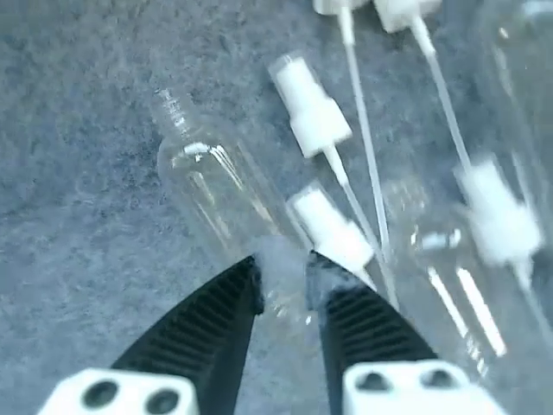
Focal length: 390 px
> Estimate how far from the lens the spot at (169, 324) is.
[A] 4.5 cm
[B] 21.3 cm
[C] 9.9 cm
[D] 46.2 cm
[C] 9.9 cm
> From where this photo was taken, how far away is the spot at (333, 245)?
[A] 16.8 cm
[B] 4.5 cm
[C] 8.7 cm
[A] 16.8 cm
> Compute the depth of the spot at (285, 210) in camera coordinates.
[A] 7.4 cm
[B] 11.8 cm
[C] 18.6 cm
[C] 18.6 cm
> Given 31 cm, is the spot at (521, 194) nearer the camera than that?
[A] Yes
[B] No
[A] Yes
> Less than 20 cm between the lens and the spot at (228, 370)?
[A] Yes
[B] No
[A] Yes
> Say the depth of the spot at (178, 309).
[A] 10.6 cm
[B] 20.9 cm
[A] 10.6 cm
> From the camera, how far is the spot at (359, 331)?
[A] 6.4 cm
[B] 4.2 cm
[C] 9.5 cm
[C] 9.5 cm
